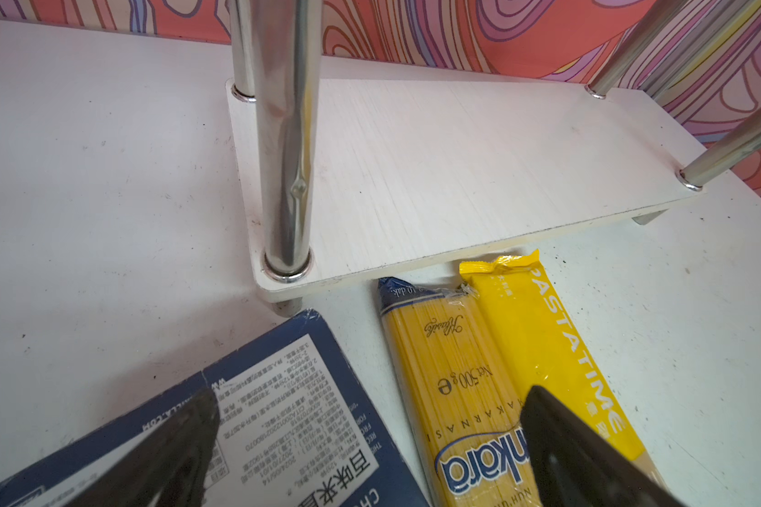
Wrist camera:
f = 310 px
**What lateral correction lines the TCP up with the Barilla box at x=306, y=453? Round it. Reply in plain English.**
3 centimeters to the left to line up with the Barilla box.

**Is moving up or moving down in the wrist cam view what aims the gripper at the Barilla box? Tell me briefly.**
Down, as the camera sees it.

